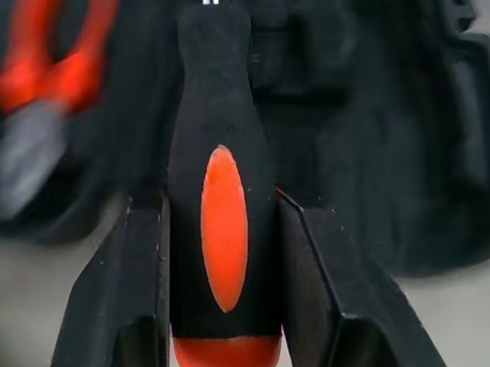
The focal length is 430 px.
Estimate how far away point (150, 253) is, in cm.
6.4
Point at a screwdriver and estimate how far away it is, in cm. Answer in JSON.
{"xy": [217, 218], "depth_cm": 7.7}
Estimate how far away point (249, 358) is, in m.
0.08
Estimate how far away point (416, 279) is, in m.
0.16
